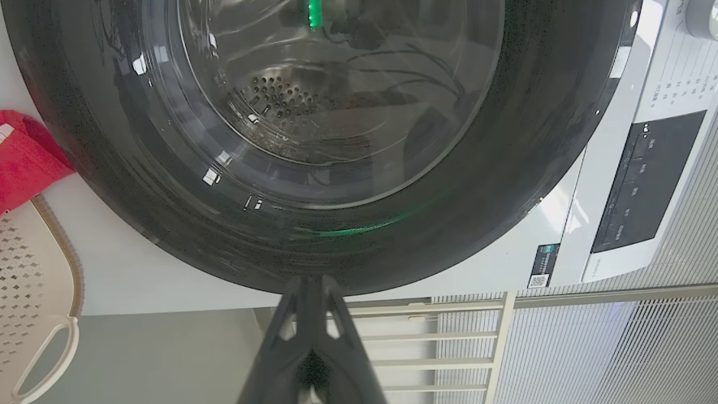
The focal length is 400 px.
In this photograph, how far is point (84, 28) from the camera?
11.13 inches

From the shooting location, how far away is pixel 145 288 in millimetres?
467

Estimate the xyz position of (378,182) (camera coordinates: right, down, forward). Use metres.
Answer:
(0.019, -0.019, 0.401)

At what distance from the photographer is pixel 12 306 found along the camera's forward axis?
15.82 inches

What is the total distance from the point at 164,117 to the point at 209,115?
0.166 ft

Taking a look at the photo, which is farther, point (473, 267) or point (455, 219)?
point (473, 267)

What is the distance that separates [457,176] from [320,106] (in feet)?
0.483

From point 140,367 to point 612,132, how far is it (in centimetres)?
88.7

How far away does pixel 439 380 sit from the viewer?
1.789 metres

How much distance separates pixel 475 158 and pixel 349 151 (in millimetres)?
120

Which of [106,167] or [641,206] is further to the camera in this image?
[641,206]

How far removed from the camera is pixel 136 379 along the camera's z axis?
0.740m

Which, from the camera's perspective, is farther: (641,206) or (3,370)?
(641,206)

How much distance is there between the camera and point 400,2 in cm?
34.4

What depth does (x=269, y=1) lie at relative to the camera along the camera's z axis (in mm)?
347

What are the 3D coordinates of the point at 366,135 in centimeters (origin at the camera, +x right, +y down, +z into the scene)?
(0.8, -6.5, 39.8)

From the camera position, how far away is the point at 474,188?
375 mm
